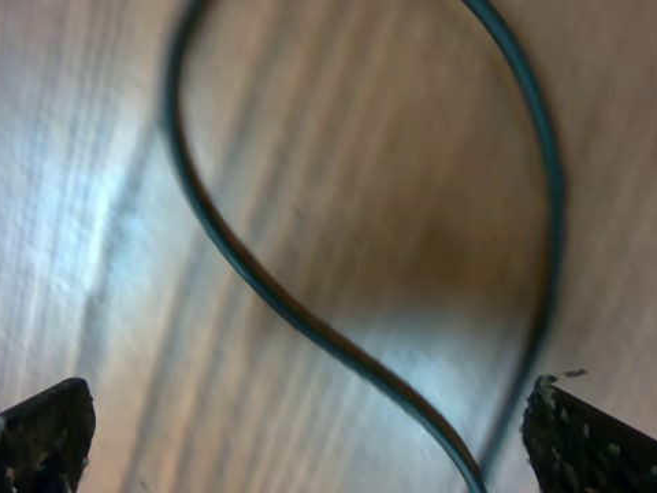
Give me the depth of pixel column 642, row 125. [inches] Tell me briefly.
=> 4.6 inches.
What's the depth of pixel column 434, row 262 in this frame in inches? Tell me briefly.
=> Close to 5.0 inches.
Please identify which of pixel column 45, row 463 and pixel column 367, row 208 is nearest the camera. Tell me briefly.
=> The closer one is pixel column 45, row 463.
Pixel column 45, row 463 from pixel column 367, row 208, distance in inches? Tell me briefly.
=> approx 3.7 inches
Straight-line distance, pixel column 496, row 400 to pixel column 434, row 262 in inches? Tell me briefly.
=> 1.9 inches
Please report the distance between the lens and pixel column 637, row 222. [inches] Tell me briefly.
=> Roughly 4.8 inches from the viewpoint.
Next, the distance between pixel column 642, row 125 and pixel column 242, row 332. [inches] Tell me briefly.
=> ~4.9 inches
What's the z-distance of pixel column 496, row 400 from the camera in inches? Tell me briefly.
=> About 5.3 inches.
